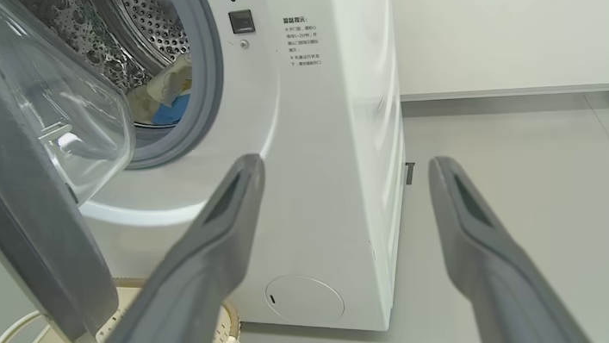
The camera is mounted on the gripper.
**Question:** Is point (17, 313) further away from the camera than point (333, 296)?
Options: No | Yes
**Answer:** Yes

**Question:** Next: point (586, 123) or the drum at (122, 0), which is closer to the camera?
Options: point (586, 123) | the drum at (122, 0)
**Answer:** the drum at (122, 0)

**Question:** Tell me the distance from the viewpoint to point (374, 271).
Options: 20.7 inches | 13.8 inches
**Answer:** 20.7 inches

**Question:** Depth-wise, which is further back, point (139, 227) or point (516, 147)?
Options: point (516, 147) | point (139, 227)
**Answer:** point (516, 147)

